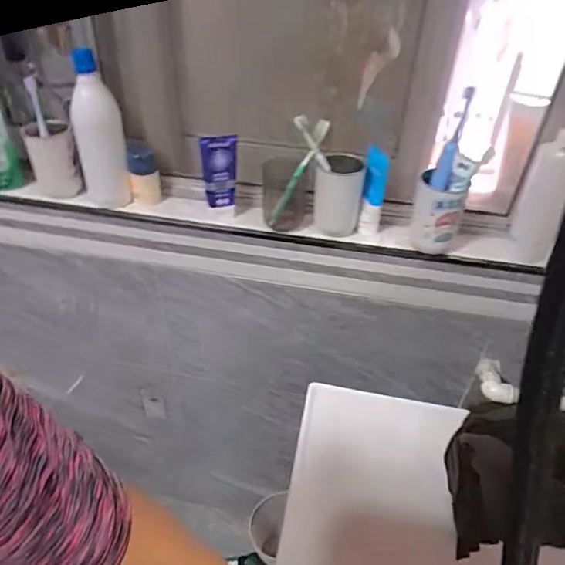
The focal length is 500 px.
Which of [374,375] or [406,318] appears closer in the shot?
[406,318]

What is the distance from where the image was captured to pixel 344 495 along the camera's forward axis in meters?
0.684

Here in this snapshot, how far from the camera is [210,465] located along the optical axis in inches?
53.04

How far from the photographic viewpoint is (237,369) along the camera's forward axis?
1.106 metres

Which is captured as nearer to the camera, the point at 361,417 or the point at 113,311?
the point at 361,417

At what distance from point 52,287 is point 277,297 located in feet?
1.609

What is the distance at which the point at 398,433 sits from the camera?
734mm

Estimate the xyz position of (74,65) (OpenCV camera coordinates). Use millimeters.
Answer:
(-315, -328, 754)

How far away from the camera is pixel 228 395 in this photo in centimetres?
116.8

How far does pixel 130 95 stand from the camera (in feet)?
2.822

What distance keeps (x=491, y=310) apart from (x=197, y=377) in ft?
2.126

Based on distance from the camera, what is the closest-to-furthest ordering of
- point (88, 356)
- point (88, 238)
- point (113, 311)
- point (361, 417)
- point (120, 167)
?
point (361, 417)
point (120, 167)
point (88, 238)
point (113, 311)
point (88, 356)

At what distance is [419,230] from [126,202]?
0.517 m

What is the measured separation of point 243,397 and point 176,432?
25.5cm

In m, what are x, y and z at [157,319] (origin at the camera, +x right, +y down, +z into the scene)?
(-0.266, 0.080, 1.058)

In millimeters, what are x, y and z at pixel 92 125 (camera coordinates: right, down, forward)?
(-310, -256, 812)

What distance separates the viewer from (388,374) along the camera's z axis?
1.002 metres

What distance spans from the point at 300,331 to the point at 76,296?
48.3 centimetres

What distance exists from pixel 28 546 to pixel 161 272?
0.710m

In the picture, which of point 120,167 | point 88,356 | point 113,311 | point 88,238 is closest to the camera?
point 120,167

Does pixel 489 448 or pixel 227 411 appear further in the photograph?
pixel 227 411

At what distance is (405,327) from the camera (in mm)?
927

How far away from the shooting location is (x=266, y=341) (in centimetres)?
102.7
